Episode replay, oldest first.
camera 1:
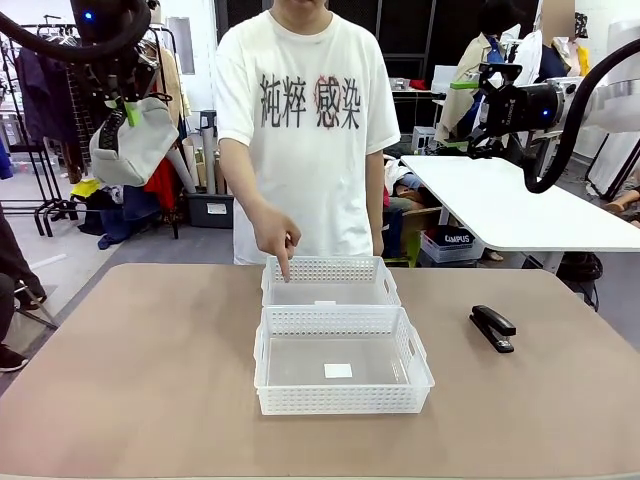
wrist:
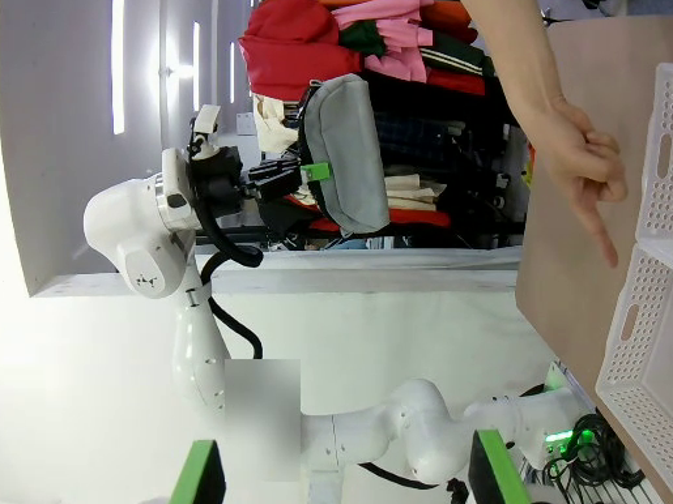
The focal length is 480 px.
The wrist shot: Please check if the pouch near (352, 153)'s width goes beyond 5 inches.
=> no
